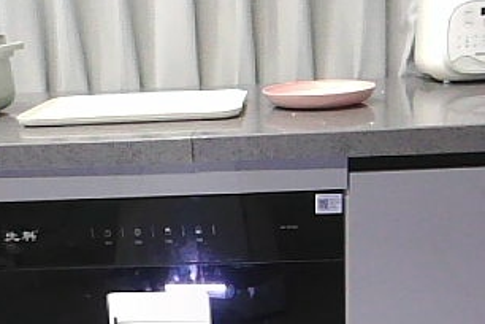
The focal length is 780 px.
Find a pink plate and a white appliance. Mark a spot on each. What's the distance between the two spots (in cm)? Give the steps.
Pink plate: at (349, 89), depth ~ 141.2 cm
White appliance: at (473, 29), depth ~ 146.5 cm
Offset in the image plane ~ 26.7 cm
Depth offset = 146.5 - 141.2 = 5.3 cm
Distance = sqrt(offset in the image plane**2 + depth offset**2) = sqrt(26.7**2 + 5.3**2) = 27.2 cm
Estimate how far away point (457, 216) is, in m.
1.163
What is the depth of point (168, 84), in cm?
174.4
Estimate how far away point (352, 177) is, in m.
1.153
